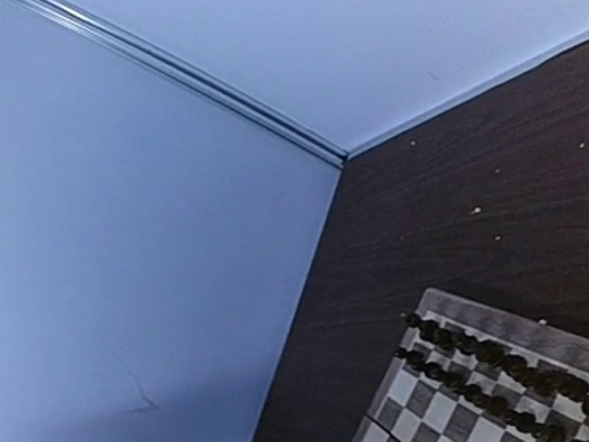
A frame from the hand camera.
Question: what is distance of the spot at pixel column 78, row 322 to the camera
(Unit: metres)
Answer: Close to 0.726 metres.

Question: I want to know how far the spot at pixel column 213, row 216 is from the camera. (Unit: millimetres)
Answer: Around 854 millimetres.

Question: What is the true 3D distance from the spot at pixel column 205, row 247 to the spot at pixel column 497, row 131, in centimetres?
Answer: Estimated: 48.2 centimetres.

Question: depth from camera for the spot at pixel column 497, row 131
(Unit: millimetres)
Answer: It's roughly 568 millimetres from the lens.

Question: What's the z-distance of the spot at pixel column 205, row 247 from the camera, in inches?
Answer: 33.0 inches.

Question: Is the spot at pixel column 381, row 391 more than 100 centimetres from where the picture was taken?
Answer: No

